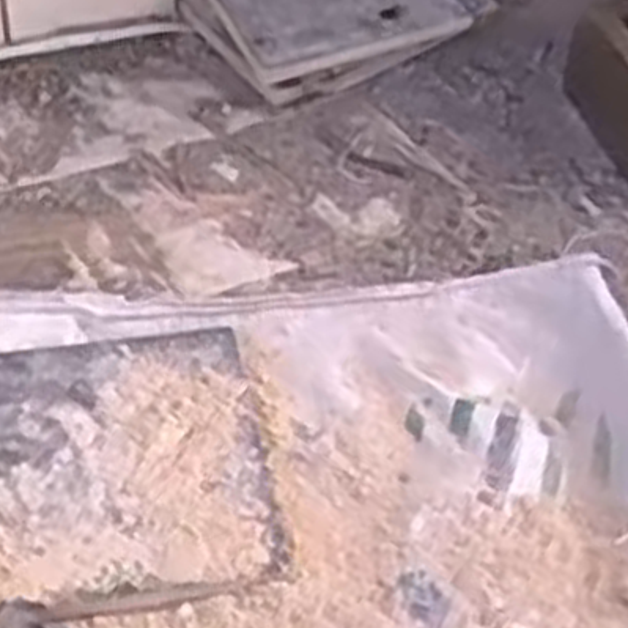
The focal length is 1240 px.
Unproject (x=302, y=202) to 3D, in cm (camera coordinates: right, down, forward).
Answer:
(-1.0, -10.5, 116.3)

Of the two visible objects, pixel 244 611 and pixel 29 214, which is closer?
pixel 244 611

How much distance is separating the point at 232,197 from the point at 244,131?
114mm

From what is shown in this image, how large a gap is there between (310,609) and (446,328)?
0.294 m

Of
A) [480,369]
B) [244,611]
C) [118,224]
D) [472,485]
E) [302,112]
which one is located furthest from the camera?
[302,112]

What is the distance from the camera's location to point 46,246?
1098mm

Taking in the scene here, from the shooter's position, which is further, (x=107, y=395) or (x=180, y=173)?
(x=180, y=173)

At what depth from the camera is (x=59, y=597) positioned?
82.0 centimetres

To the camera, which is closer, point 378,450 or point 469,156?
point 378,450

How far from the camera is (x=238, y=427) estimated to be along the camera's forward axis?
0.934m

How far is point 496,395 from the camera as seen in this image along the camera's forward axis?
987mm

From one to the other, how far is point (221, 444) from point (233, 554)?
100mm

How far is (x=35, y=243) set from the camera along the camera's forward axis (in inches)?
43.37

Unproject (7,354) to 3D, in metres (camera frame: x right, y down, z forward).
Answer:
(-0.247, 0.033, 0.984)

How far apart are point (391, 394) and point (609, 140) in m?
0.383

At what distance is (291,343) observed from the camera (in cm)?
101.9

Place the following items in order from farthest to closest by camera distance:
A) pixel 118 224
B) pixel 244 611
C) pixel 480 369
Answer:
pixel 118 224, pixel 480 369, pixel 244 611

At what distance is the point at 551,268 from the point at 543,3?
1.474 ft

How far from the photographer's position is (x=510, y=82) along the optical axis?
51.30 inches

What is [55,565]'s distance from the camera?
2.731ft

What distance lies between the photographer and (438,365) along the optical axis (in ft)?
3.282

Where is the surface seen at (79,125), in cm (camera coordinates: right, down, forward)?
(-24.0, -19.3, 124.8)

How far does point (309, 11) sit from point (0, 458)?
623 mm
